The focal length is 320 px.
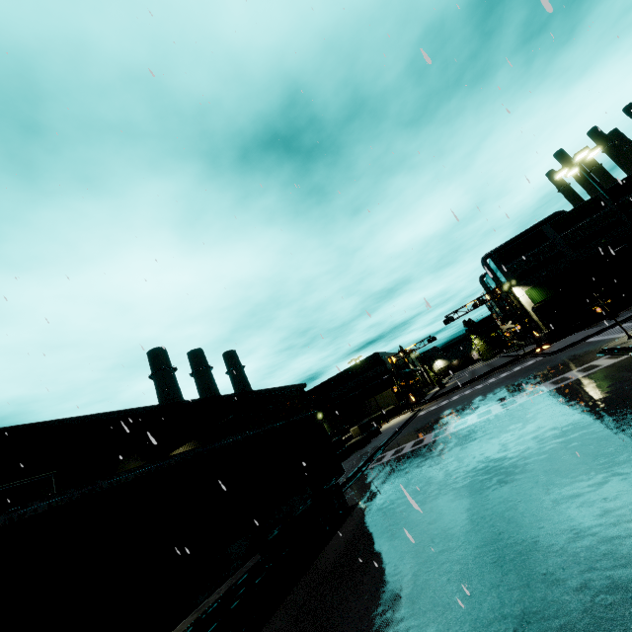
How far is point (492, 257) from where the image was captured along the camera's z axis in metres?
50.0

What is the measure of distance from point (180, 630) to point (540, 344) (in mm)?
42205

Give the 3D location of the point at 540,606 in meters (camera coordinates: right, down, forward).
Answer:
(2.84, 3.67, 3.99)

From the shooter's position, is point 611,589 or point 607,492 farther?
point 607,492

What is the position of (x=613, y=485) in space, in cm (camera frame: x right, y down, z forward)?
(536, 305, 569)

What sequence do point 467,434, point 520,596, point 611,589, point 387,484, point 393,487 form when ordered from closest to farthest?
point 611,589 < point 520,596 < point 393,487 < point 387,484 < point 467,434

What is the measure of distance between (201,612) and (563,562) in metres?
9.06

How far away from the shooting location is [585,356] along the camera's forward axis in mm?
20234

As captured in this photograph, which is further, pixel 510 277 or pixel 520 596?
pixel 510 277

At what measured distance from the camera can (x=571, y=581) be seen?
4.14m

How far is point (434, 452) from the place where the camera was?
48.9 ft

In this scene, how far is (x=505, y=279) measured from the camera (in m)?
49.4

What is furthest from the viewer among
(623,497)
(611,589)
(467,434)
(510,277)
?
(510,277)

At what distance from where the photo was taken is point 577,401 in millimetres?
11734

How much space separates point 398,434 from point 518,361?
21.6 meters

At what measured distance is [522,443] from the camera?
1013 cm

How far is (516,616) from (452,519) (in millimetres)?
3593

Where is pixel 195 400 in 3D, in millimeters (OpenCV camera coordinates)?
(-11484, 8016, 30000)

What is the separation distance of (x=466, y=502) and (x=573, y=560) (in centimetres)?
374

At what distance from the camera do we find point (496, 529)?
6.14 metres

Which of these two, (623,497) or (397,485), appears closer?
(623,497)

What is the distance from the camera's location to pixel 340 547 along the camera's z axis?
9.14m

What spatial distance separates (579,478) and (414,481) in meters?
6.42
